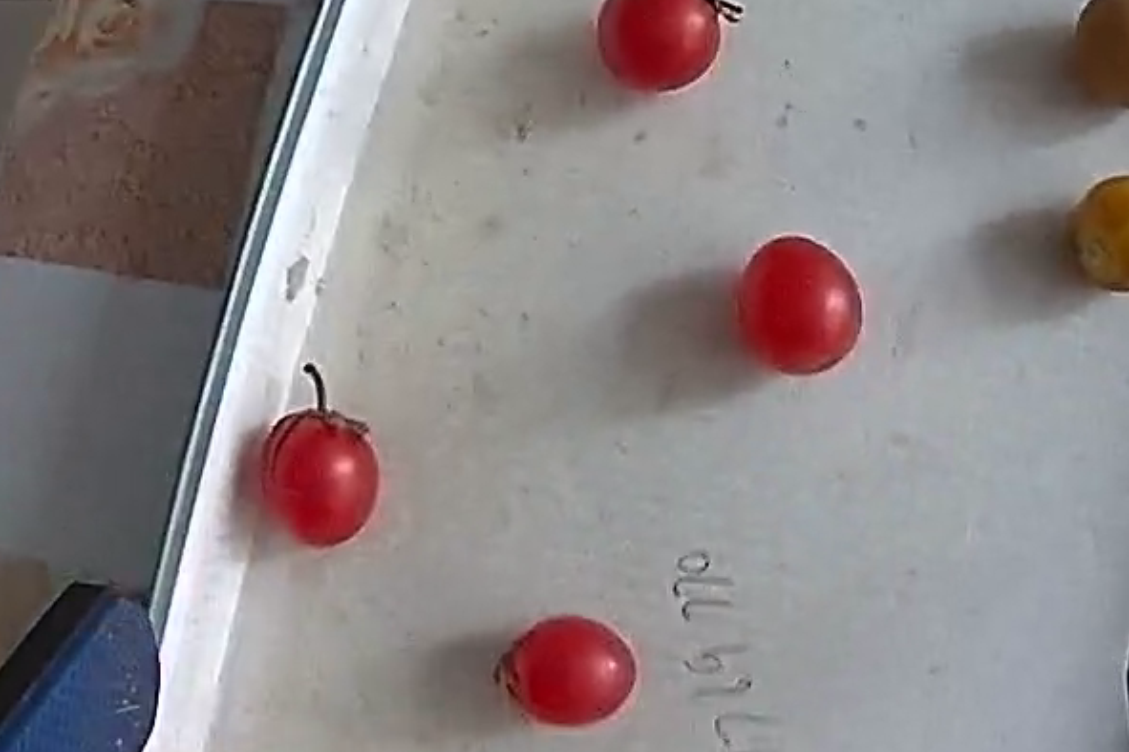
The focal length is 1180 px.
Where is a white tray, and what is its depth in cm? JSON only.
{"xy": [877, 584], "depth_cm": 20.2}
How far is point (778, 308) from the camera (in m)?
0.199
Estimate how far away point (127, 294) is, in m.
0.231
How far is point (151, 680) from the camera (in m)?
0.101
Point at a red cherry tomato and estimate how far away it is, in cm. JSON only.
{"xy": [793, 291], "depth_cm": 19.9}
